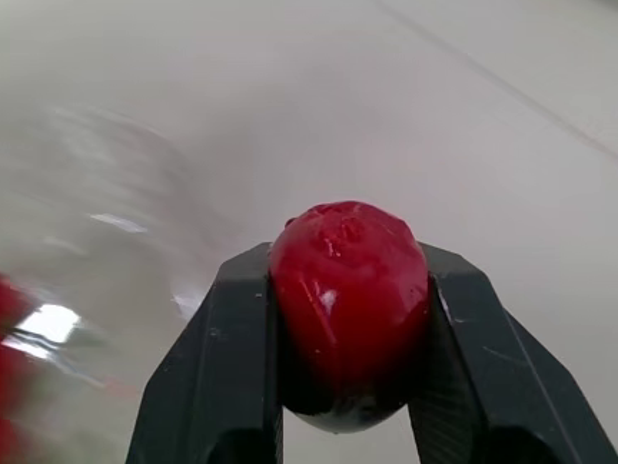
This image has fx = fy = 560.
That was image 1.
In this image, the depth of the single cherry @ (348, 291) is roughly 6.9 cm.
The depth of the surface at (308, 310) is 7.0 cm.
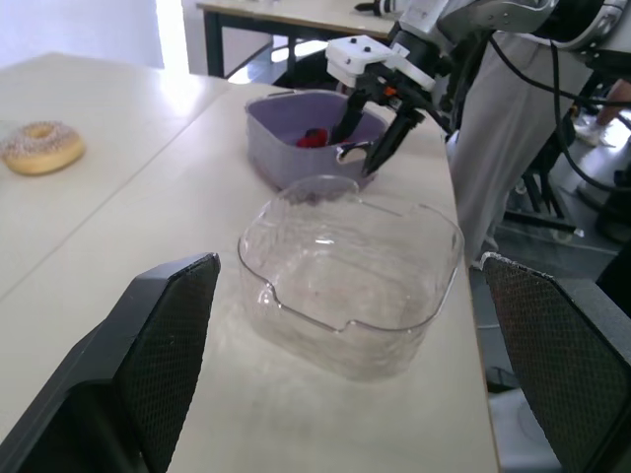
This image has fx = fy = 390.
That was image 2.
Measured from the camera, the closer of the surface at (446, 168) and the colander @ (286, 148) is the colander @ (286, 148).
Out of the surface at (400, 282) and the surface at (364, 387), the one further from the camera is the surface at (400, 282).
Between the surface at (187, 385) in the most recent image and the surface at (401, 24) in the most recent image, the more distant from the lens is the surface at (401, 24) in the most recent image.
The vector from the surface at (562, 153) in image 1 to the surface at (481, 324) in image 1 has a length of 27.2 cm.
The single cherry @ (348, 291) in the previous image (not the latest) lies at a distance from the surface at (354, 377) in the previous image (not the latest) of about 1.1 cm.
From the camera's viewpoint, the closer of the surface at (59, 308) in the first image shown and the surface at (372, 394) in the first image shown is the surface at (372, 394) in the first image shown.
